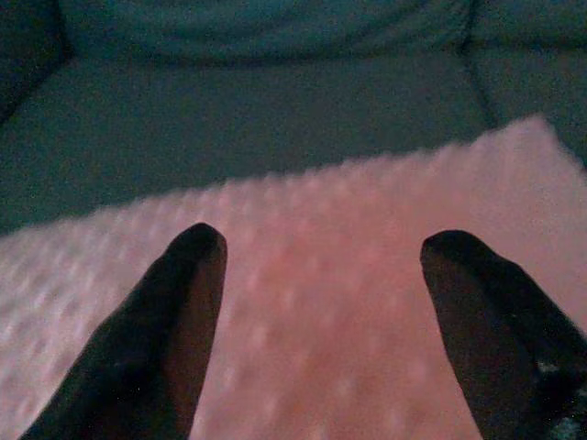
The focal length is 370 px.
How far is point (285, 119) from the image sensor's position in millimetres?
352

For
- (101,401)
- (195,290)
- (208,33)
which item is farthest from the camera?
(208,33)

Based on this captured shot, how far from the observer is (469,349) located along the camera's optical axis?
79 millimetres

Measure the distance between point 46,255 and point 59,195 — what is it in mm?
157

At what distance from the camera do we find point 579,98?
0.338 m

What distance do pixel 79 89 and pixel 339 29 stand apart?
11.59 inches

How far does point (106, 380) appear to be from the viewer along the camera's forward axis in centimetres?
5.5

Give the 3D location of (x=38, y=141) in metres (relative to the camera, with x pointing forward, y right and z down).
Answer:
(0.362, -0.251, -0.075)

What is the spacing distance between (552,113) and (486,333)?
1.148ft

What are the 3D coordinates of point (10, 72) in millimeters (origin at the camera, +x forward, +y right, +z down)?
(408, -312, -160)

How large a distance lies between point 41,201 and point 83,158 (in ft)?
0.172

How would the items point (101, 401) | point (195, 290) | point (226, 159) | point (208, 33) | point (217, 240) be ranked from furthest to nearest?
point (208, 33) > point (226, 159) > point (217, 240) > point (195, 290) > point (101, 401)

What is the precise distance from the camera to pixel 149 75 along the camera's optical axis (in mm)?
411

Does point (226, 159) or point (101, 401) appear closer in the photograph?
point (101, 401)

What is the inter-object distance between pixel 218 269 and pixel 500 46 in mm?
441

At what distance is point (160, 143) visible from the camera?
0.345 metres

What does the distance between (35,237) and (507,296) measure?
22.1 cm

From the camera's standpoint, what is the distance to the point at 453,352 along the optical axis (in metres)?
0.088

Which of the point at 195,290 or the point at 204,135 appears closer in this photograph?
the point at 195,290

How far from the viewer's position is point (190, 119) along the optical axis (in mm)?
361

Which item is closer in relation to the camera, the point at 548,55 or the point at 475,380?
the point at 475,380

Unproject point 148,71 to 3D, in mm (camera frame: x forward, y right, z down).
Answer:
(415, -163, -164)

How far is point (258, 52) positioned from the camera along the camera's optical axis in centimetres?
41.2
